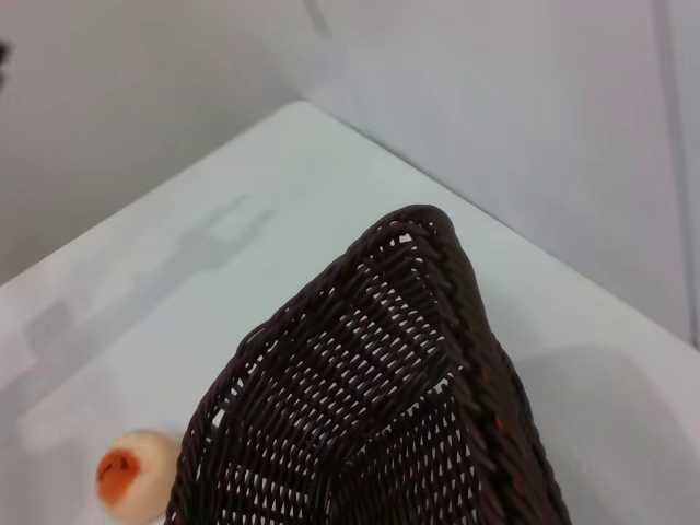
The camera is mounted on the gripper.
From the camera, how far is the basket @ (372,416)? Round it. 43 centimetres.
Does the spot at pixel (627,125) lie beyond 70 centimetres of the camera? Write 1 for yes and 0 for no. 0
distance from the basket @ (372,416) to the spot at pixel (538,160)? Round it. 20 centimetres.
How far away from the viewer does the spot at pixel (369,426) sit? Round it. 44 centimetres.
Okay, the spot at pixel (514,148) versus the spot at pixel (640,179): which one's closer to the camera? The spot at pixel (640,179).
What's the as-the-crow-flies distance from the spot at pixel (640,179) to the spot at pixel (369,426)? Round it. 22 centimetres.
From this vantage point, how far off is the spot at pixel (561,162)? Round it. 42 centimetres.
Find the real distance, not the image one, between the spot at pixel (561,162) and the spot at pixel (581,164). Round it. 2 centimetres.
